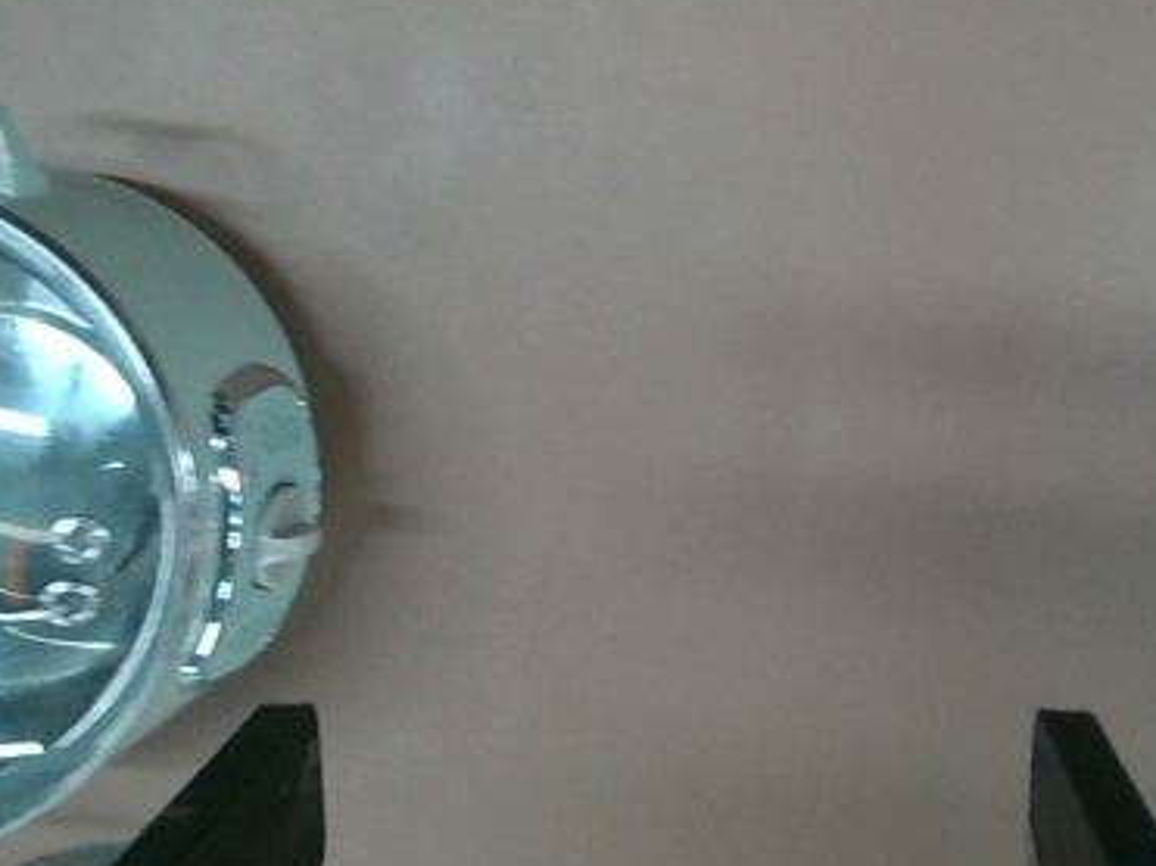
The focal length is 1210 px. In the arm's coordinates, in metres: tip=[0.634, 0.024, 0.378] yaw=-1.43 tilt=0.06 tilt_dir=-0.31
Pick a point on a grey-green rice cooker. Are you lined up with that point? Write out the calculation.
Grey-green rice cooker: at (32, 453)
Going straight down, the gripper lands at: (710, 425)
Offset right in the picture ≈ -0.268 m
Offset up in the picture ≈ 0.004 m
Picture right, in the arm's axes = (cos(yaw), sin(yaw)) = (cos(-1.43), sin(-1.43)) = (0.140, -0.990)
Picture up, in the arm's axes = (-sin(yaw), cos(yaw)) = (0.990, 0.140)
Move = offset right × picture right + offset up × picture up = -0.268 × (0.140, -0.990) + 0.004 × (0.990, 0.140) = (-0.034, 0.266) m
Goal = tip + move = (0.634, 0.024) + (-0.034, 0.266) = (0.600, 0.290) m
Length of the move = √((-0.034)² + 0.266²) = 0.268 m
Lined up (within 0.02 m)? 0.268 ≥ 0.02, so no
